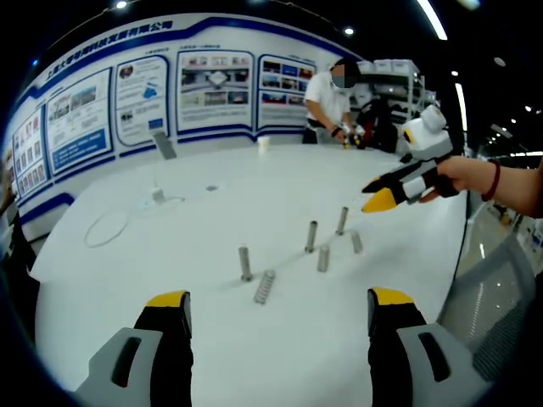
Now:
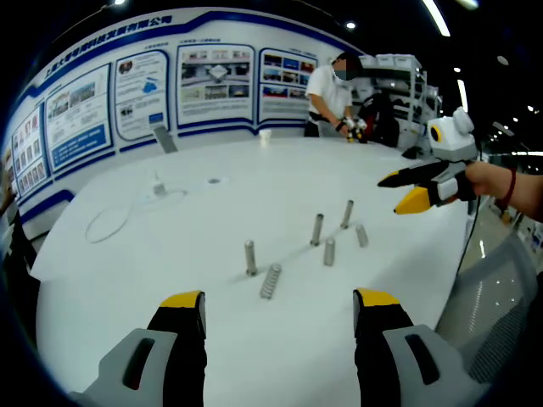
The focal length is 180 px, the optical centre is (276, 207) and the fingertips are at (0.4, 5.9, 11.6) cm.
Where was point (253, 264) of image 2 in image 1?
[248, 269]
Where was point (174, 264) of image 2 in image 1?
[169, 269]
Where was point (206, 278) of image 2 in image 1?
[199, 282]
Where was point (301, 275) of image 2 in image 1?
[295, 281]
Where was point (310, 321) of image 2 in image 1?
[304, 326]
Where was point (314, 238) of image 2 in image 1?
[308, 245]
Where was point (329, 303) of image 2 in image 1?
[323, 308]
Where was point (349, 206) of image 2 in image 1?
[343, 213]
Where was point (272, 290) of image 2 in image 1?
[266, 295]
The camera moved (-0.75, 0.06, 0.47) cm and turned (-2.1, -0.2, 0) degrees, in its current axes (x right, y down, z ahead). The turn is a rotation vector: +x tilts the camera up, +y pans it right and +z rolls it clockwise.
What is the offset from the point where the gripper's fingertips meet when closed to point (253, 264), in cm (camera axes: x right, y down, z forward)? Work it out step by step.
In image 1: (248, 269)
Lens distortion: small
With the camera's turn undone = (248, 269) rotated by (2.1, 0.2, 0) degrees = (249, 262)
Parallax in x = 249 - 253 = -4 px, too small to triangulate
Depth by eye ≈ 22.8 cm
Right of the camera ≈ -3.0 cm
Down from the camera ≈ 7.4 cm
Offset = (right, down, depth) - fingertips = (-3.0, 7.4, 22.8) - (0.4, 5.9, 11.6) = (-3.4, 1.5, 11.2) cm
Is that point where the fingertips would close? no
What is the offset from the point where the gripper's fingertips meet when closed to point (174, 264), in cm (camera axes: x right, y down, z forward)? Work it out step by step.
In image 1: (169, 269)
Lens distortion: too large to triangulate
Depth by eye ≈ 24.2 cm
Right of the camera ≈ -16.1 cm
Down from the camera ≈ 9.0 cm
Offset = (right, down, depth) - fingertips = (-16.1, 9.0, 24.2) - (0.4, 5.9, 11.6) = (-16.5, 3.1, 12.6) cm
Is that point where the fingertips would close? no
